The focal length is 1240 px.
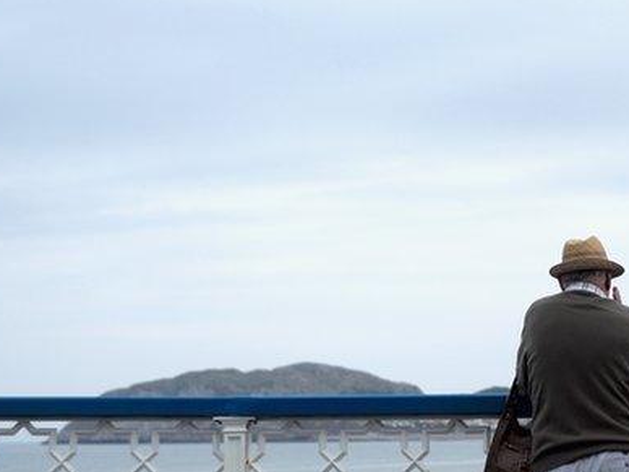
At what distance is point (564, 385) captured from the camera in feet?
16.1

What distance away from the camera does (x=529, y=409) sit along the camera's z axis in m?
5.21

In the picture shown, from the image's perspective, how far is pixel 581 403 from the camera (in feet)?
16.0

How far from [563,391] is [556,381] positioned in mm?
47

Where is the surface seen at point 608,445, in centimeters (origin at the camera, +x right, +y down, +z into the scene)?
(117, 83, 484)

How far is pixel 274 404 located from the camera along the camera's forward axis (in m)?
5.49

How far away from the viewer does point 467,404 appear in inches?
209

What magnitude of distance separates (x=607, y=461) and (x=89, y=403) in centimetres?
225

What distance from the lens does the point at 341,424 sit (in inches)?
217

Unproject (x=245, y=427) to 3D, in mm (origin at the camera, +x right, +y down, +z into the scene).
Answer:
(-299, 843, 5505)

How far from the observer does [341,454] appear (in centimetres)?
537

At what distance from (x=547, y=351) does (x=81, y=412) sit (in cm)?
207

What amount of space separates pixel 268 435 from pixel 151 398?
55 centimetres

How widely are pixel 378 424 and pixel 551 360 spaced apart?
2.99ft

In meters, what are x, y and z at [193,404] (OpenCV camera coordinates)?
(-0.52, 0.74, 5.52)

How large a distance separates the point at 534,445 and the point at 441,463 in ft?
212

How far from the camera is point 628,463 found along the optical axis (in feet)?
15.8

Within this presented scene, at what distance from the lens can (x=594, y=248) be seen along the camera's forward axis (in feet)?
17.0
